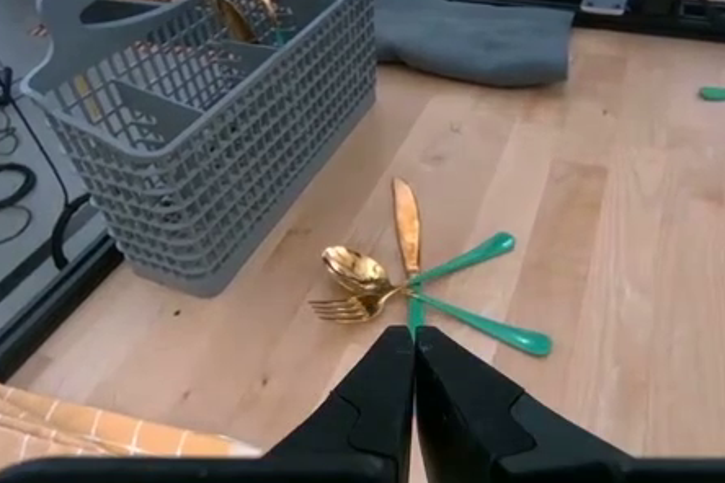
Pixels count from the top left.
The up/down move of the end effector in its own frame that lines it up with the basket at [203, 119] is 1.0 in up.
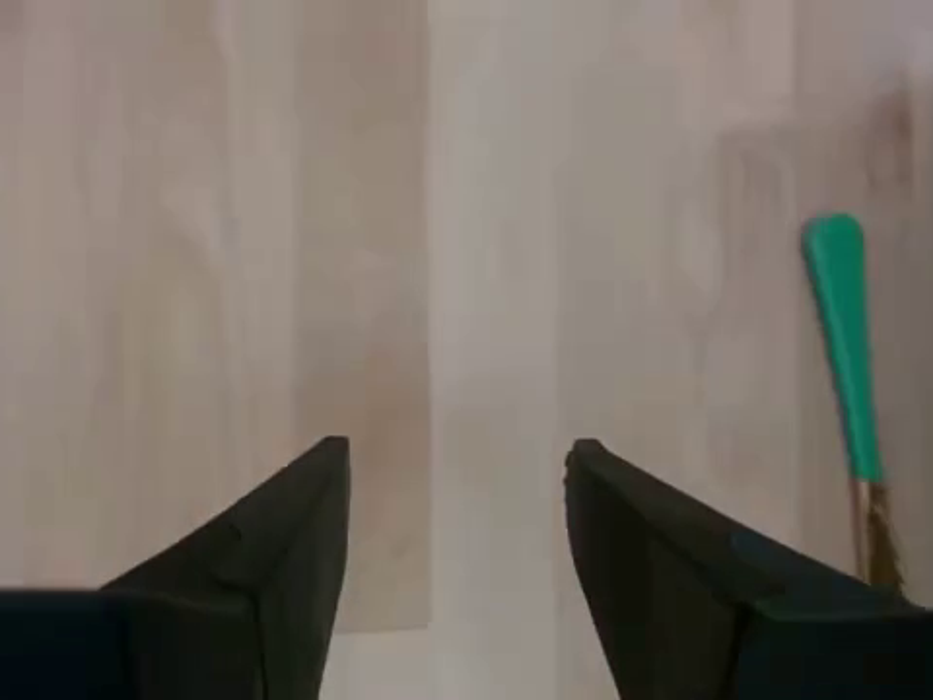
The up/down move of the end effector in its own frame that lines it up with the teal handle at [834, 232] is 0.6 in up.
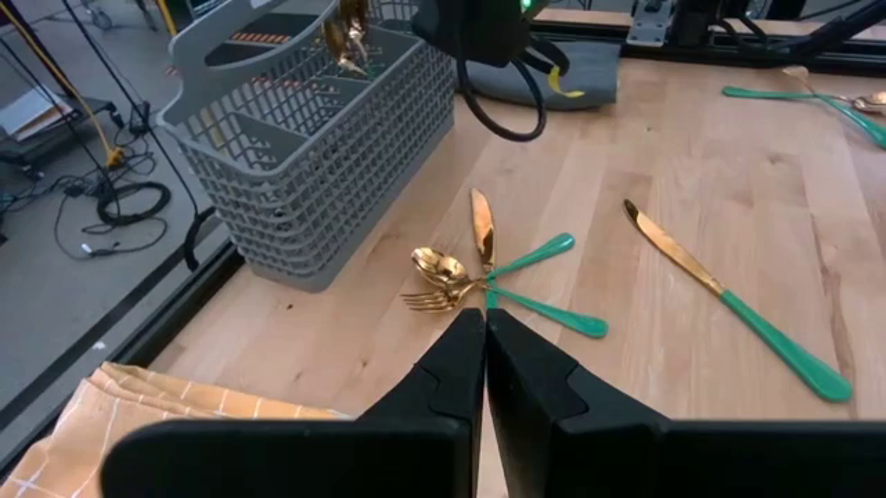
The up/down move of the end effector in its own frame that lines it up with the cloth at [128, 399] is 5.3 in down.
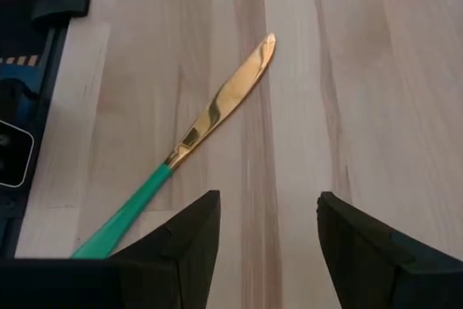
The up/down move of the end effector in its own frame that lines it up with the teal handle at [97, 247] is 2.8 in down.
